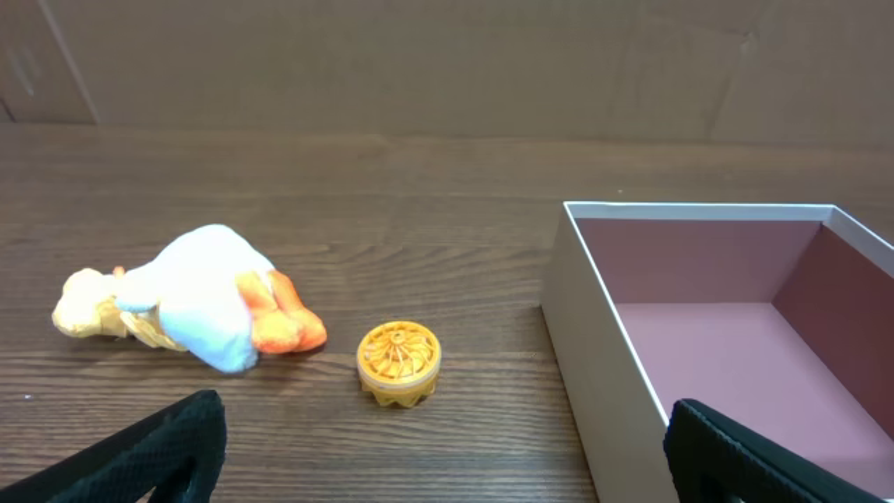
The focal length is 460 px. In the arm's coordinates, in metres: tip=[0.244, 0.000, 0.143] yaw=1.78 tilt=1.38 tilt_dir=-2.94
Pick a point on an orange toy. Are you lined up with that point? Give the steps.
Orange toy: at (287, 327)
Spot straight below the gripper: below the image
Error right in the image ≈ -0.087 m
Error up in the image ≈ 0.128 m
Image right, in the arm's axes = (cos(yaw), sin(yaw)) = (cos(1.78), sin(1.78)) = (-0.208, 0.978)
Image up, in the arm's axes = (-sin(yaw), cos(yaw)) = (-0.978, -0.208)
Move = error right · image right + error up · image up = -0.087 · (-0.208, 0.978) + 0.128 · (-0.978, -0.208) = (-0.107, -0.112) m
Goal = tip + move = (0.244, 0.000) + (-0.107, -0.112) = (0.137, -0.112) m
Distance to move = √((-0.107)² + (-0.112)²) = 0.155 m
Lined up (within 0.02 m)? 0.155 ≥ 0.02, so no
